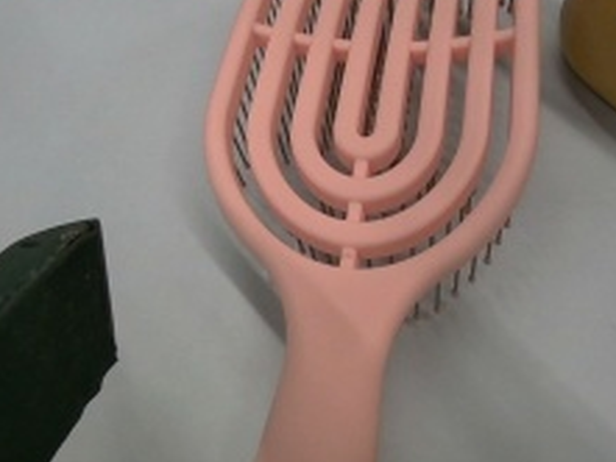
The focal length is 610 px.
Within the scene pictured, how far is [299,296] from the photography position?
0.396ft

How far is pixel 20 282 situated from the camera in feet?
0.236

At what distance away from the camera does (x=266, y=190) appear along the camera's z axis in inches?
4.96

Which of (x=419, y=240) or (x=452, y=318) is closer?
(x=419, y=240)

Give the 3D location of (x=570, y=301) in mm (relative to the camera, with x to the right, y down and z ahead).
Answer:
(63, 17, 144)

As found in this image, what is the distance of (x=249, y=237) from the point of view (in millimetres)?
123

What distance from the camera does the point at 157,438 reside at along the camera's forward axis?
13.6 centimetres

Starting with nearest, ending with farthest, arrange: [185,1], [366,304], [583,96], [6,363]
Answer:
[6,363] < [366,304] < [583,96] < [185,1]

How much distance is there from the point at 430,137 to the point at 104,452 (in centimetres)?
9.7

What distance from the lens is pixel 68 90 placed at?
183 mm

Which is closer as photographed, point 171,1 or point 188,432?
point 188,432

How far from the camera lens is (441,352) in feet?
0.460

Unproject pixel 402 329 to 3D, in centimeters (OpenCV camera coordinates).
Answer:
(2.3, 2.3, 14.3)

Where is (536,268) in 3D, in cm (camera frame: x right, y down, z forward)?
(5.7, 0.9, 14.8)

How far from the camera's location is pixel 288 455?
10.9 cm

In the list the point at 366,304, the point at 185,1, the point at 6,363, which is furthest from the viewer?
the point at 185,1

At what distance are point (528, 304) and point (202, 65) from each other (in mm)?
117

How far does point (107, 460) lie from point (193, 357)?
2.8cm

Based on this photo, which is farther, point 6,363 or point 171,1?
point 171,1

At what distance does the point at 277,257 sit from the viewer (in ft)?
0.402

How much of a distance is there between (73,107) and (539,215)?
13.6 centimetres

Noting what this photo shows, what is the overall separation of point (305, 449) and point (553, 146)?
0.108 m

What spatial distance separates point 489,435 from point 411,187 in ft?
0.185
